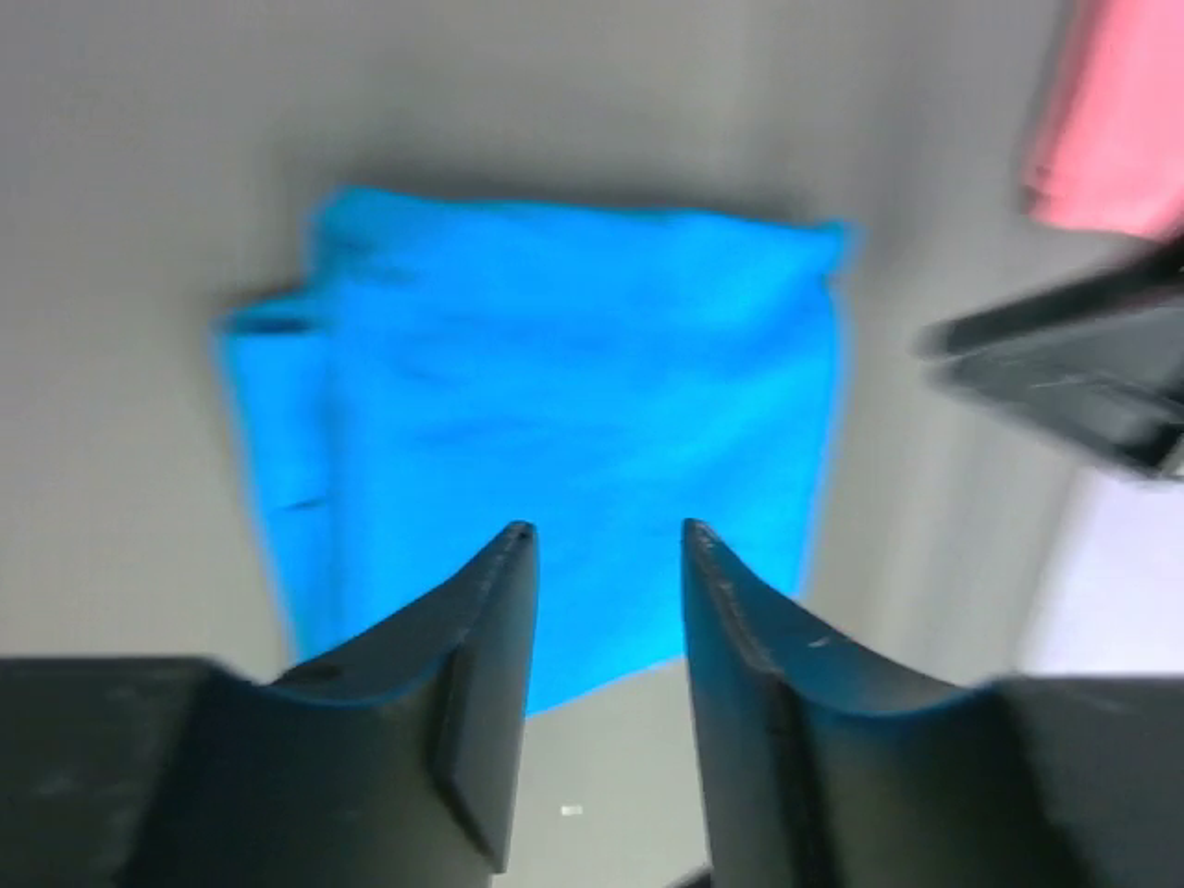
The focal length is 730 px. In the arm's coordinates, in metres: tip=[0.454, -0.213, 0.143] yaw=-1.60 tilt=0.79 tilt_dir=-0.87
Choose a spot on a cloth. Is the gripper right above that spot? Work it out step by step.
Cloth: at (602, 378)
Going straight down, the gripper lands at: (419, 415)
Error right in the image ≈ 0.070 m
Error up in the image ≈ -0.001 m
Image right, in the arm's axes = (cos(yaw), sin(yaw)) = (cos(-1.60), sin(-1.60)) = (-0.029, -1.000)
Image up, in the arm's axes = (-sin(yaw), cos(yaw)) = (1.000, -0.029)
Move = error right × image right + error up × image up = 0.070 × (-0.029, -1.000) + (-0.001) × (1.000, -0.029) = (-0.003, -0.070) m
Target = tip + move = (0.454, -0.213) + (-0.003, -0.070) = (0.451, -0.283) m
Distance to move = √((-0.003)² + (-0.070)²) = 0.070 m
Lined up (within 0.02 m)? 0.070 ≥ 0.02, so no
